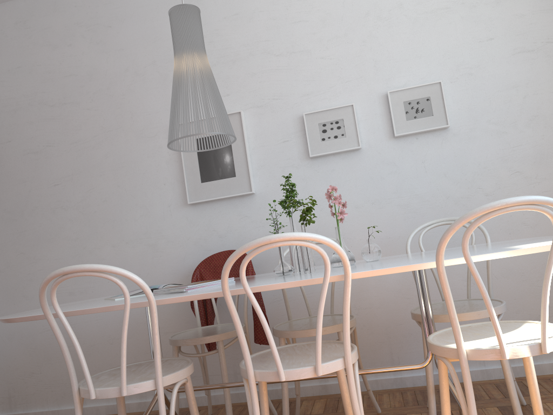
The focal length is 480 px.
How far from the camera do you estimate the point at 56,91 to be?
10.8ft

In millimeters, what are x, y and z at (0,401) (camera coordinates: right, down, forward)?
(-1875, 1260, 3256)

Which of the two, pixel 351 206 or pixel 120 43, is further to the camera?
pixel 120 43

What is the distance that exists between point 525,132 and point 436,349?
5.81ft

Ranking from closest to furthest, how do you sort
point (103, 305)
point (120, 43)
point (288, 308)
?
1. point (103, 305)
2. point (288, 308)
3. point (120, 43)

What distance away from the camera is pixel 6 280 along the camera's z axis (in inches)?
130

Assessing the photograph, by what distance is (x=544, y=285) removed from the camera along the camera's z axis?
4.32 feet

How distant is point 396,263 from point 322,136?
1.44 m

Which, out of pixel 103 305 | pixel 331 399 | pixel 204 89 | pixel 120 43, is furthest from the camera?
pixel 120 43

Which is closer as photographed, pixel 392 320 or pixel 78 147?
pixel 392 320

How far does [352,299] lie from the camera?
284cm

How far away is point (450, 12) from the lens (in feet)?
9.25

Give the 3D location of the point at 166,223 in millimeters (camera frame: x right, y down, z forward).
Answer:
(-713, 52, 3092)

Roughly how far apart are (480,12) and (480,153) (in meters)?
0.83

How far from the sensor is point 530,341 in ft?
4.50

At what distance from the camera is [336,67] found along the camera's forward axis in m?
2.93

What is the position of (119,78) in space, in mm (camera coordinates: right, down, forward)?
(-1054, -919, 3206)

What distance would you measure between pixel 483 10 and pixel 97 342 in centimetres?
315

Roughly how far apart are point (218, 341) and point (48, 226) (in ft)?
5.38

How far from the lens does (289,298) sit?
292 cm

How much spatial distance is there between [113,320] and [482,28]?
2891 millimetres

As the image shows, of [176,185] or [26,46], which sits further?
[26,46]

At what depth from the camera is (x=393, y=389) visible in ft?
8.98
